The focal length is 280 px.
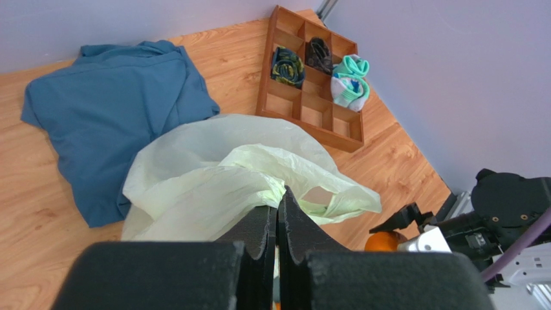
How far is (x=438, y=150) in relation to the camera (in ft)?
2.737

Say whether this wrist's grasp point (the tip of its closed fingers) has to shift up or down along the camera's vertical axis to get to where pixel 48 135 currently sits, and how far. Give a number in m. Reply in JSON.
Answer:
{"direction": "up", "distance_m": 0.051}

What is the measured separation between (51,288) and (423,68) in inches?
35.93

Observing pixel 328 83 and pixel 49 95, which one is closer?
pixel 49 95

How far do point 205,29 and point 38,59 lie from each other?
327mm

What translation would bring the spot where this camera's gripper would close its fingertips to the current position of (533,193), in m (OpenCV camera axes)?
(0.241, 0.016, 0.113)

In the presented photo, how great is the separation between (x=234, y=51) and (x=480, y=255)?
1.996ft

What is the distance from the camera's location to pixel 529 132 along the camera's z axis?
666mm

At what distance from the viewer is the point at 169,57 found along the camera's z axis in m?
0.529

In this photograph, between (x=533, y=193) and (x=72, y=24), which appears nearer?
(x=533, y=193)

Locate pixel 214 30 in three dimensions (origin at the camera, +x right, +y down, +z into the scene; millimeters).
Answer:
(-157, -306, 665)

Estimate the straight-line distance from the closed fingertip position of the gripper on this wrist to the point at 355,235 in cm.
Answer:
50.7

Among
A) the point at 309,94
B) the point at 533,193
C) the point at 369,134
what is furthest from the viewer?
the point at 369,134

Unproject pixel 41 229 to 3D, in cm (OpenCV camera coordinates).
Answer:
(-33.2, 10.0, 38.4)

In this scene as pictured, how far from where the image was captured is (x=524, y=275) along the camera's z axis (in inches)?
19.43

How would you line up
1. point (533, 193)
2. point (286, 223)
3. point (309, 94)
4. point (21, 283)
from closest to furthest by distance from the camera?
point (286, 223) < point (533, 193) < point (21, 283) < point (309, 94)

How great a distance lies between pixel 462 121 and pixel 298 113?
47.2cm

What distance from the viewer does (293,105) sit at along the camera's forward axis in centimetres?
66.3

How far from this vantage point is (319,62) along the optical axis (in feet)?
2.266

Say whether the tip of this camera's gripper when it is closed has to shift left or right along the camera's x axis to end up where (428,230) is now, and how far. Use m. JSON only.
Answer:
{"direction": "right", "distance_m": 0.185}

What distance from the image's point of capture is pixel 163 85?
0.496m

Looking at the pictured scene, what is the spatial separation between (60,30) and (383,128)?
742 millimetres

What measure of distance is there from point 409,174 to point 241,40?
567mm

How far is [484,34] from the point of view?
64.9 centimetres

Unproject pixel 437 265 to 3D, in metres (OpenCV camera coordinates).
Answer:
(0.018, 0.013, 0.032)

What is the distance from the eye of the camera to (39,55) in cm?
45.2
